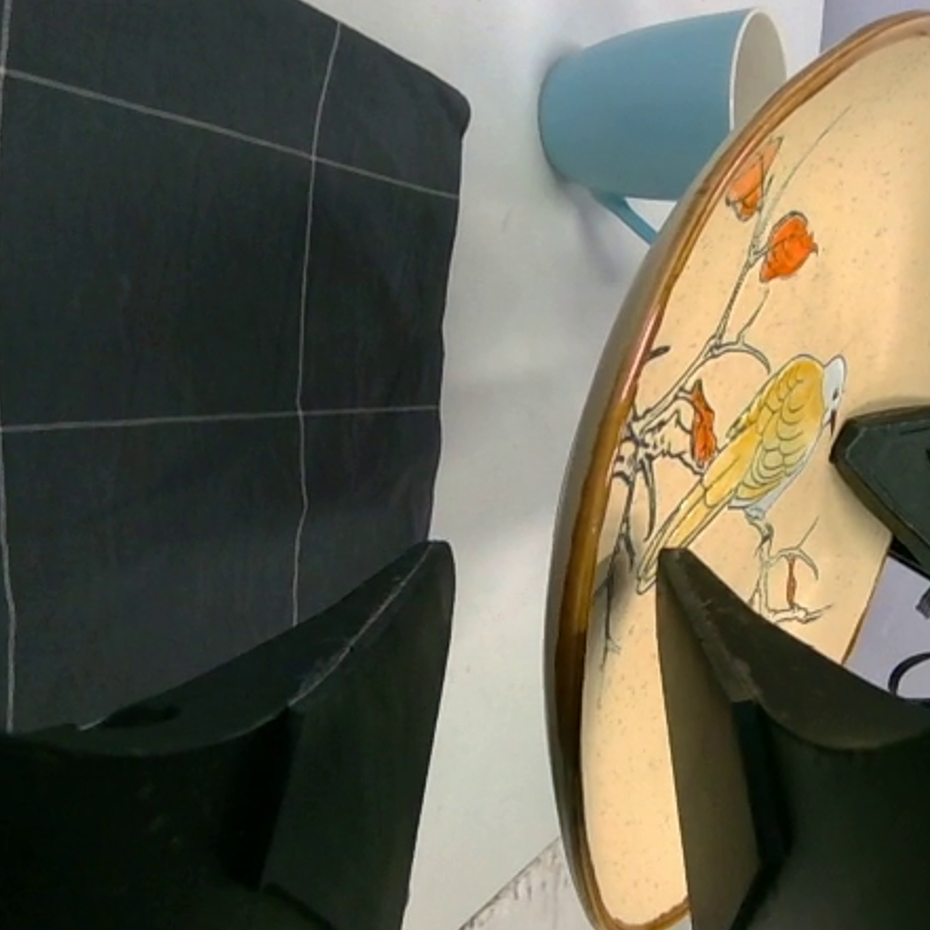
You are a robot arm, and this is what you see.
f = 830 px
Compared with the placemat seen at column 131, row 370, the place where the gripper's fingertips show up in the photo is lower.
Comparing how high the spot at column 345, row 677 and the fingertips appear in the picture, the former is lower.
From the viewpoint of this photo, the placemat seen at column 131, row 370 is 9.3 inches away.
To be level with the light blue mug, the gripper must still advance 10.6 inches.
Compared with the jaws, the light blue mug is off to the right.
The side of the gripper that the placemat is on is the left.
